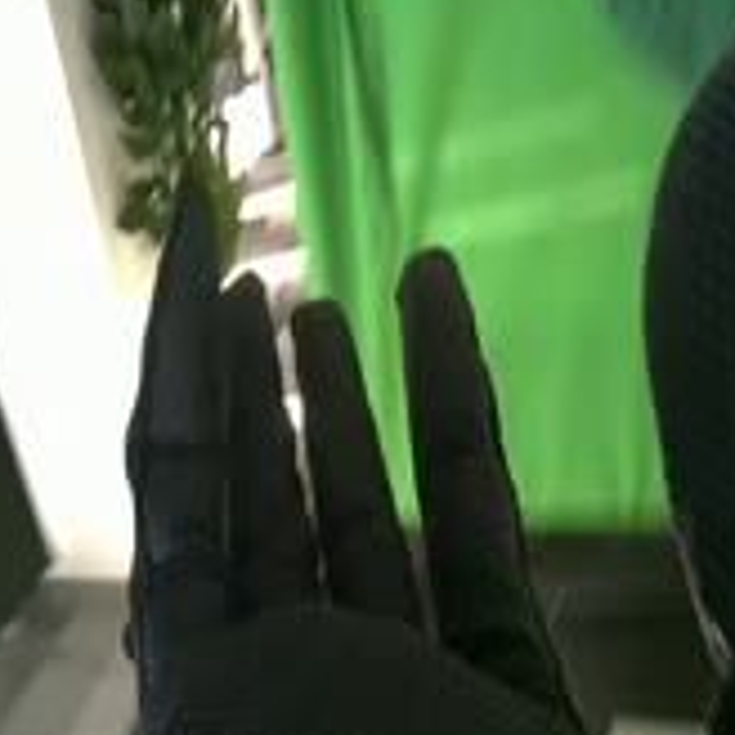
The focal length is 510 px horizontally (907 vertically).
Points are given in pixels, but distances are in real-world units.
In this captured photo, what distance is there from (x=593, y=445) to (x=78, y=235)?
239.4 cm

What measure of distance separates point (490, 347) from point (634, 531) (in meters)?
0.487

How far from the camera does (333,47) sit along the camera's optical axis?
4.411 ft

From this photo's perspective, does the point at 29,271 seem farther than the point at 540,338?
Yes

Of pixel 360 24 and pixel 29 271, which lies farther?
pixel 29 271

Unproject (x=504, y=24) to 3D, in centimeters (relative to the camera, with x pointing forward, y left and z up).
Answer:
(123.8, -32.7, 46.5)

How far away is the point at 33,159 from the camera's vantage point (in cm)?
240.1

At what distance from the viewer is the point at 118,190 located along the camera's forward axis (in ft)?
8.423

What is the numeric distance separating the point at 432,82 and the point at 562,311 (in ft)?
1.573

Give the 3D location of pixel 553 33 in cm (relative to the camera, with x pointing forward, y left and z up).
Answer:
(122.1, -43.7, 44.4)

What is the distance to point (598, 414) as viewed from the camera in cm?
139.4

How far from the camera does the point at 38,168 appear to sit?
7.909 feet

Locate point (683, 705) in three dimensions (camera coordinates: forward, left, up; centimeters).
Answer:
(230.9, -139.2, -84.2)

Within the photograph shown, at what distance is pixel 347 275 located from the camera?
1.447 meters

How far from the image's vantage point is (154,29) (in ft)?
7.990

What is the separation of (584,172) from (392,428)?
2.082 feet

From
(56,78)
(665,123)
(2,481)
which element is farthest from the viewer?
(56,78)

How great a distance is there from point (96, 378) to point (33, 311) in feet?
1.265

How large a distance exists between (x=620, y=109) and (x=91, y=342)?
2.512 meters

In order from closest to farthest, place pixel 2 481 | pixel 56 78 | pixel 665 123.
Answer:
pixel 2 481 → pixel 665 123 → pixel 56 78

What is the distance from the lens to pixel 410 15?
4.185 ft

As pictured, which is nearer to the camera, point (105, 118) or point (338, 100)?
point (338, 100)

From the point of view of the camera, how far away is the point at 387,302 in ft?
4.731
